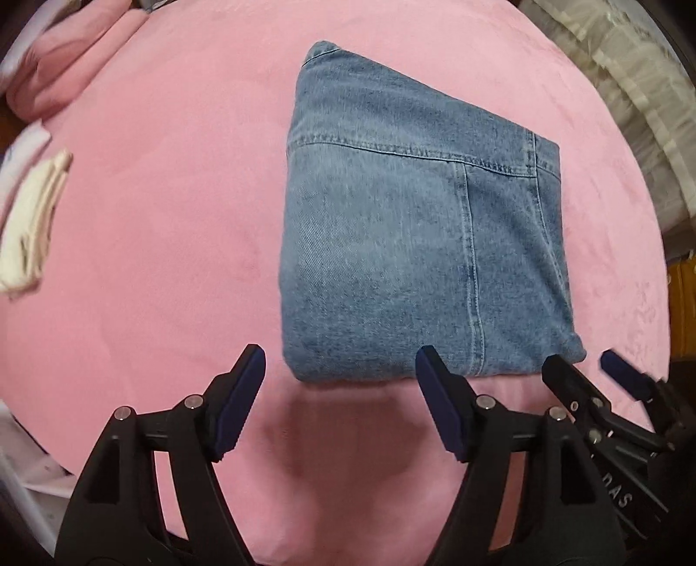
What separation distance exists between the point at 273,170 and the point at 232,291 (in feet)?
0.398

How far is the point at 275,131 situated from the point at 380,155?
0.405ft

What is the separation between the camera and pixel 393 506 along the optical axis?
16.2 cm

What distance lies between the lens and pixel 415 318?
0.614ft

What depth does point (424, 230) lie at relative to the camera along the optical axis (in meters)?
0.203

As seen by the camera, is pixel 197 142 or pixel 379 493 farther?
pixel 197 142

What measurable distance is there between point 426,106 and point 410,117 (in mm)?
31

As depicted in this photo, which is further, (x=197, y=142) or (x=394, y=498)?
(x=197, y=142)

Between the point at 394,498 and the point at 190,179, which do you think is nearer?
the point at 394,498

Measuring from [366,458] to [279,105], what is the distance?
368mm

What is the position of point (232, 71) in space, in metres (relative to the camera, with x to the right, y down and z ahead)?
(-0.172, -0.330, 0.284)

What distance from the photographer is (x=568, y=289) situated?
7.86 inches

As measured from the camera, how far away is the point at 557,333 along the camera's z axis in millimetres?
181

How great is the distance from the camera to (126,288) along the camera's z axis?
0.701 feet

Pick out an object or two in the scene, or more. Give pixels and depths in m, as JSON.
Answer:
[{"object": "folded jeans", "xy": [418, 227], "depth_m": 0.202}]

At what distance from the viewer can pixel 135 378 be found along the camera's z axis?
19.3 cm

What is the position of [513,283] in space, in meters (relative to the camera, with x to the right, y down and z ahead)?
(0.145, -0.002, 0.196)

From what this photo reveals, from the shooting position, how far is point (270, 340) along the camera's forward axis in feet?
0.658
